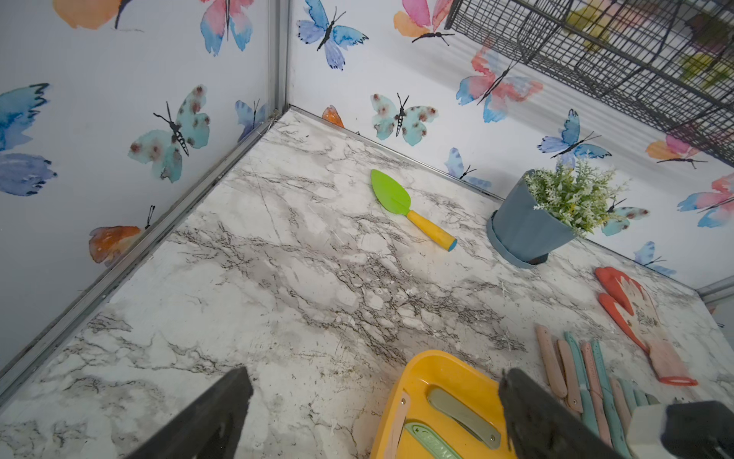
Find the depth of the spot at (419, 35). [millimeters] 466mm
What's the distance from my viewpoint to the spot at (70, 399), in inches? 9.1in
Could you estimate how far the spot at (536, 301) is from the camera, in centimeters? 46.2cm
